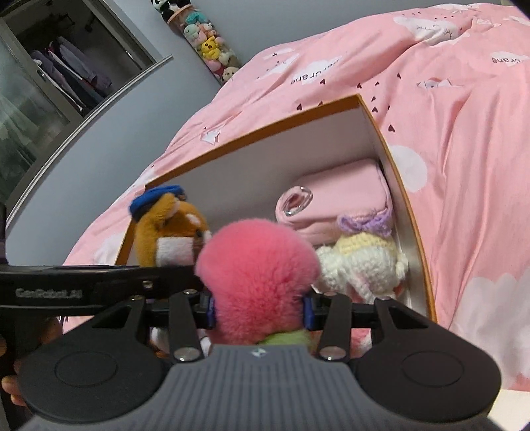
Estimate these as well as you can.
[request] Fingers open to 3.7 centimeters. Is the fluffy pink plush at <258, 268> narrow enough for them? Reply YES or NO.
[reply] NO
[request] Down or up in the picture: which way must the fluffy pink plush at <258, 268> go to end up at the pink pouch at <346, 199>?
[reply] up
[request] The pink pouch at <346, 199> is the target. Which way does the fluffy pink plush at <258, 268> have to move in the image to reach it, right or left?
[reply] right
